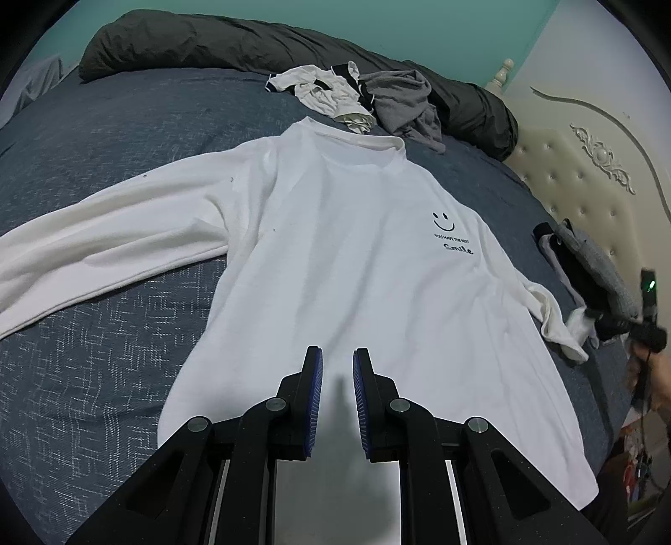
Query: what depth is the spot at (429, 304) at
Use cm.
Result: I'd say 22.3 centimeters.
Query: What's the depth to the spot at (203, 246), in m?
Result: 0.169 meters from the camera.
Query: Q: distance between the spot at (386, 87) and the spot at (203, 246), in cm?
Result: Approximately 67.0 centimeters.
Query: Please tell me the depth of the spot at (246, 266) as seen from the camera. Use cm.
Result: About 16.7 centimeters from the camera.
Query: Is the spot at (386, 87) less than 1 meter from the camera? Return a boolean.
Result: true
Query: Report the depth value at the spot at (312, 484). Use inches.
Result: The spot at (312, 484) sits about 4.4 inches away.
